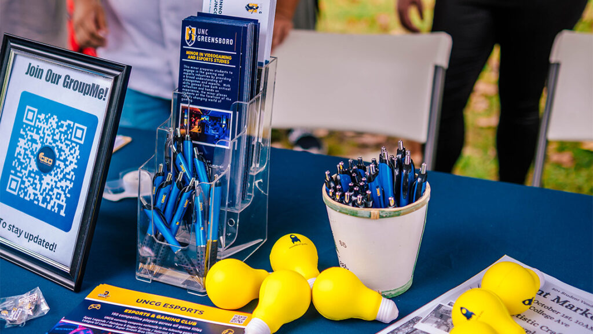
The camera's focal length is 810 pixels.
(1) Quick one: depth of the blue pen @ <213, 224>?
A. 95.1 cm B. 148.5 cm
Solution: A
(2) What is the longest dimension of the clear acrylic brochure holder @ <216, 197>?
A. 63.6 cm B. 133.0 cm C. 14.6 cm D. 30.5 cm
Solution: D
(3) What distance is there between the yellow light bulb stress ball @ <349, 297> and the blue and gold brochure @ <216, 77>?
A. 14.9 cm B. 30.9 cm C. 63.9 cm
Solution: B
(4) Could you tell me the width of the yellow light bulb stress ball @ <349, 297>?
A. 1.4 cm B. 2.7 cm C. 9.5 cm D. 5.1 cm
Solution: D
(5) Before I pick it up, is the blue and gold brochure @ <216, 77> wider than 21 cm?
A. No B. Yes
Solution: A
